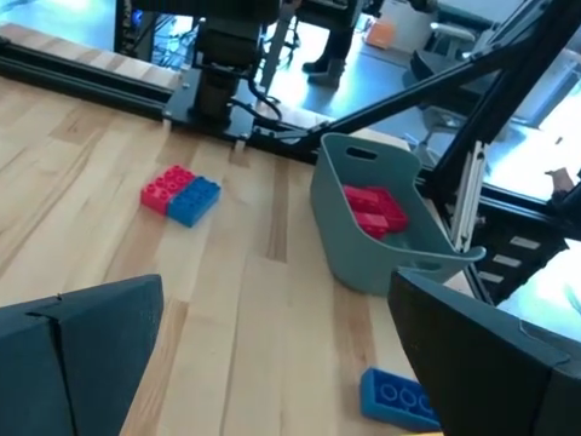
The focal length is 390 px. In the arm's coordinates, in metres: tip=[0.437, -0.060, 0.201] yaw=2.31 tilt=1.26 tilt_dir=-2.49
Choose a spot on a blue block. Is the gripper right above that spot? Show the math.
Blue block: pixel (196, 199)
Spot straight below the gripper: below the picture
Error right in the picture ≈ -0.014 m
Error up in the picture ≈ 0.268 m
Picture right, in the arm's axes = (cos(yaw), sin(yaw)) = (cos(2.31), sin(2.31)) = (-0.674, 0.739)
Picture up, in the arm's axes = (-sin(yaw), cos(yaw)) = (-0.739, -0.674)
Move = error right * picture right + error up * picture up = -0.014 * (-0.674, 0.739) + 0.268 * (-0.739, -0.674) = (-0.189, -0.191) m
Goal = tip + move = (0.437, -0.060) + (-0.189, -0.191) = (0.248, -0.251) m
Length of the move = sqrt((-0.189)^2 + (-0.191)^2) = 0.269 m
Lined up (within 0.02 m)? 0.269 >= 0.02, so no
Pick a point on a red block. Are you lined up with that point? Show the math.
Red block: pixel (176, 179)
Spot straight below the gripper: below the picture
Error right in the picture ≈ -0.040 m
Error up in the picture ≈ 0.295 m
Picture right, in the arm's axes = (cos(yaw), sin(yaw)) = (cos(2.31), sin(2.31)) = (-0.674, 0.739)
Picture up, in the arm's axes = (-sin(yaw), cos(yaw)) = (-0.739, -0.674)
Move = error right * picture right + error up * picture up = -0.040 * (-0.674, 0.739) + 0.295 * (-0.739, -0.674) = (-0.191, -0.228) m
Goal = tip + move = (0.437, -0.060) + (-0.191, -0.228) = (0.246, -0.288) m
Length of the move = sqrt((-0.191)^2 + (-0.228)^2) = 0.297 m
Lined up (within 0.02 m)? 0.297 >= 0.02, so no
